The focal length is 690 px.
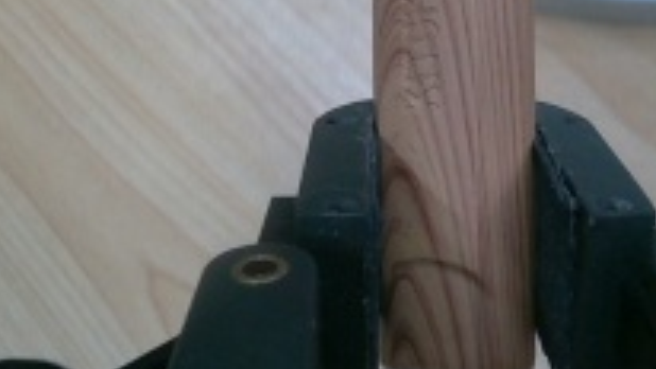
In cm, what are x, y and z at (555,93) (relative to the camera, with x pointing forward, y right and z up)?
(17.4, 6.0, 2.4)

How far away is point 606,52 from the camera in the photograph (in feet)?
0.576

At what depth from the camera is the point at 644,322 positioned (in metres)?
0.073

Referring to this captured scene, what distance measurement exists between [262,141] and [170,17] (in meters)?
0.047

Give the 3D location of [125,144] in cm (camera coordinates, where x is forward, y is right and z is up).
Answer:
(18.6, -5.2, 1.1)

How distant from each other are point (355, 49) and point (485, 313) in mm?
113

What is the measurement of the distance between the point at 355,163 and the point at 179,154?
0.105 metres

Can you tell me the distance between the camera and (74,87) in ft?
0.634

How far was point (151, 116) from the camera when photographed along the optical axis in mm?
188

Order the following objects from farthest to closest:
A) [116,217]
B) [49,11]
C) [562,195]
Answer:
[49,11]
[116,217]
[562,195]

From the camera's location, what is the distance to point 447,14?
0.287 feet

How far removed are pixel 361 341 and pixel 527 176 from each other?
0.099 ft

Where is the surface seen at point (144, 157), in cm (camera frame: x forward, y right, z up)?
(18.4, -4.6, 0.7)

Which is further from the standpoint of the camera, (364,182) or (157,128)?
(157,128)

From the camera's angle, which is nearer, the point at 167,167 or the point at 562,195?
the point at 562,195

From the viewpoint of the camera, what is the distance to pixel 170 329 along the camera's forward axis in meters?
0.170

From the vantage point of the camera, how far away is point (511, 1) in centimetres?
8.8

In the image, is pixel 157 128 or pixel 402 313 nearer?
pixel 402 313

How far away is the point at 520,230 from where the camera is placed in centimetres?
8.8

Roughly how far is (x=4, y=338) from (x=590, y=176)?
0.484ft

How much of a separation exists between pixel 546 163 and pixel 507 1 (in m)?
0.022

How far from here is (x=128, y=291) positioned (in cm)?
17.4

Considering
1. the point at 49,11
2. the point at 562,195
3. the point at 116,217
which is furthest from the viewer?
the point at 49,11
